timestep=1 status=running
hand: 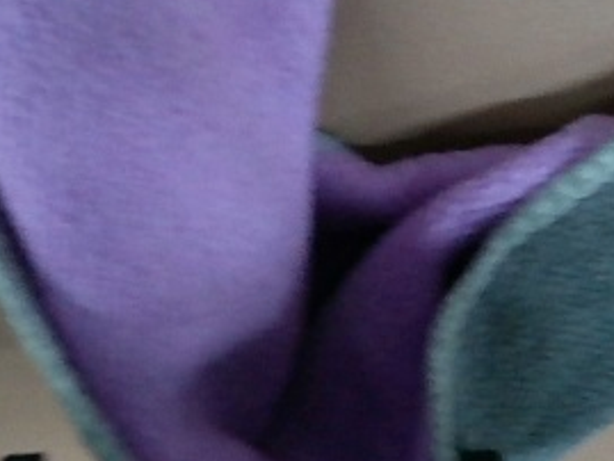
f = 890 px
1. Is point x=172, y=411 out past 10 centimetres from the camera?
yes
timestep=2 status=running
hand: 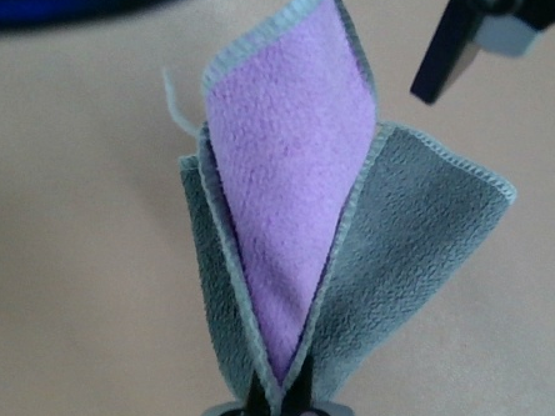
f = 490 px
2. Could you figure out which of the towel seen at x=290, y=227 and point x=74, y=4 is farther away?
towel seen at x=290, y=227
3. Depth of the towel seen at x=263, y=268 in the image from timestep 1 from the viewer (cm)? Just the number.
14
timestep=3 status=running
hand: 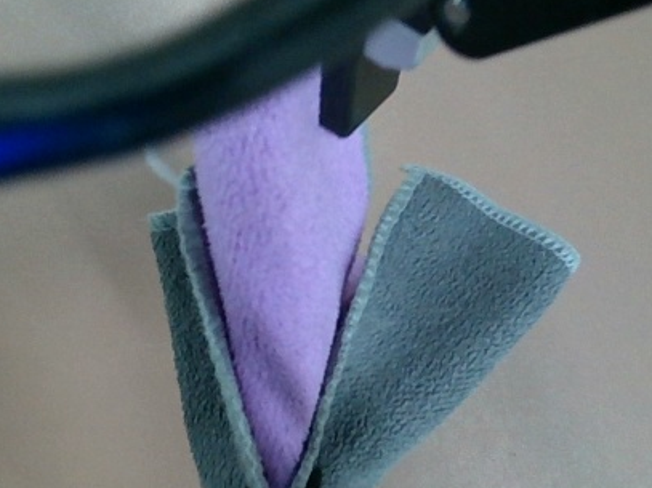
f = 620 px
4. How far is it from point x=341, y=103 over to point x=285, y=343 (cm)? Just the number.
6
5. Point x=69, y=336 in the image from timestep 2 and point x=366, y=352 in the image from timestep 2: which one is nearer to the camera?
point x=366, y=352 in the image from timestep 2
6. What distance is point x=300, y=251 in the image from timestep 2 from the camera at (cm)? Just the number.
17
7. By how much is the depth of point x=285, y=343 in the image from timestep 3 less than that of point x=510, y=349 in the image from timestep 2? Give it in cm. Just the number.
26
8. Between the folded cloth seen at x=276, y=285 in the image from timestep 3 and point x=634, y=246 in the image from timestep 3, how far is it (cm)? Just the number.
36
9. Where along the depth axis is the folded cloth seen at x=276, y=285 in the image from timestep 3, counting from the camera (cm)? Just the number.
15
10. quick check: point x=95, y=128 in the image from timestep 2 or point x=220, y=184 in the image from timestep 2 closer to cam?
point x=220, y=184 in the image from timestep 2
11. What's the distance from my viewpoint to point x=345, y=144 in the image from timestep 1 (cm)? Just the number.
16
